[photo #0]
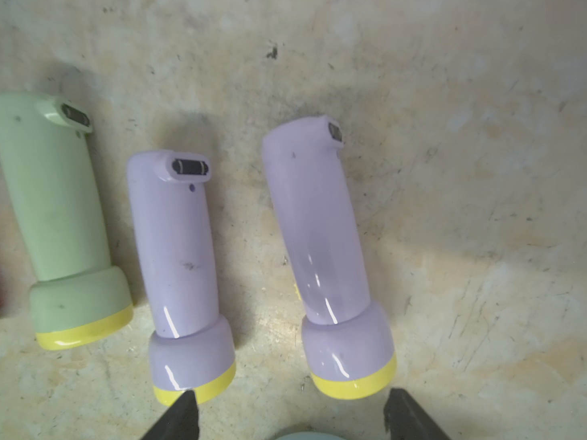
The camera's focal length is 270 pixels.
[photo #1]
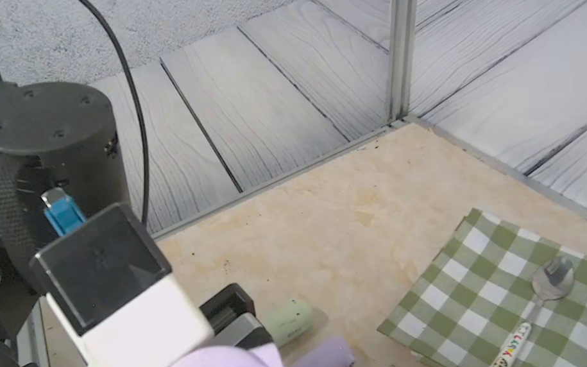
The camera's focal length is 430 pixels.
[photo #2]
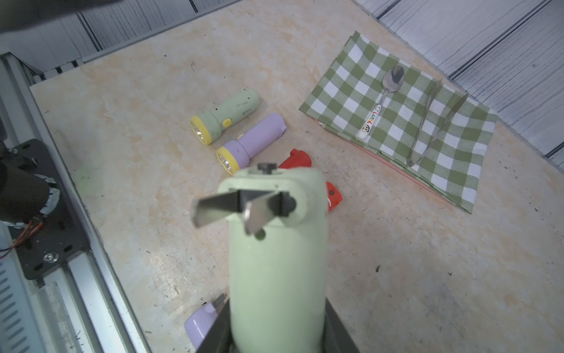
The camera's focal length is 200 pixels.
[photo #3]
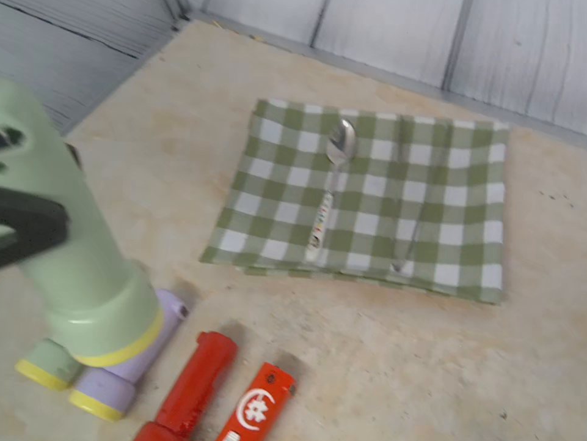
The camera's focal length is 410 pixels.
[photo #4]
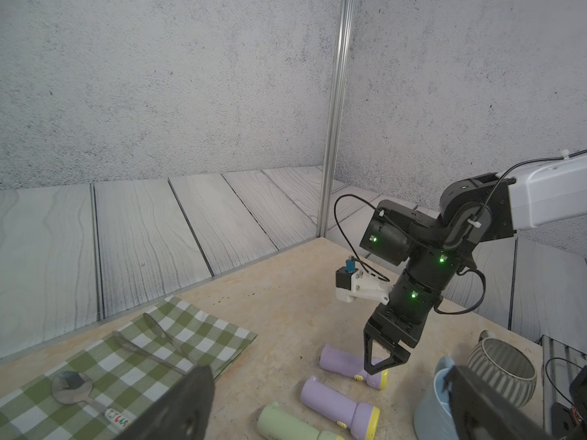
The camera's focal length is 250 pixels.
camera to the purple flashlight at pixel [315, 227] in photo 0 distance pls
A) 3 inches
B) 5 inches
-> B)
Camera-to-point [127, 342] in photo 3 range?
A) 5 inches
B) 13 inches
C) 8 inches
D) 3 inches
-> C)
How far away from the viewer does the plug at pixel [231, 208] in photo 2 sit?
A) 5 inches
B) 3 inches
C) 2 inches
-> C)
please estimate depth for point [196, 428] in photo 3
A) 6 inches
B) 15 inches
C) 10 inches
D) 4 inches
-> B)
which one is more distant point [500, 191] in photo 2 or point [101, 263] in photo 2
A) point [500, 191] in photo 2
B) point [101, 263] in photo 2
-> A)
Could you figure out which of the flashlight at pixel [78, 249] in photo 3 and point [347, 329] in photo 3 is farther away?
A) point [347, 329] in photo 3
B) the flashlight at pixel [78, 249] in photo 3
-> A)
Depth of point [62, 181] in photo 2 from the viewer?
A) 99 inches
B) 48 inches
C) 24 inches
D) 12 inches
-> D)
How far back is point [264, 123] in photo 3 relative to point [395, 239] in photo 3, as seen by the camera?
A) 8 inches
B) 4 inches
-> B)
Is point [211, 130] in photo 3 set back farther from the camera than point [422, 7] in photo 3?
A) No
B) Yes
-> B)
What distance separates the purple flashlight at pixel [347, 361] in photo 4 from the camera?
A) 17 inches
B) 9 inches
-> A)
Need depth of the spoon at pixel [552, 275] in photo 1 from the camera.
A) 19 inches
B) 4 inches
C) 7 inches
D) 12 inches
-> A)
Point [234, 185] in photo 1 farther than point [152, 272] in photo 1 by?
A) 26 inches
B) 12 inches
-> A)
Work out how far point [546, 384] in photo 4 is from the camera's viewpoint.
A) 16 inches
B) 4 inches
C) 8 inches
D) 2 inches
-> A)
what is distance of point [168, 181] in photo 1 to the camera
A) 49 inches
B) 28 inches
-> B)
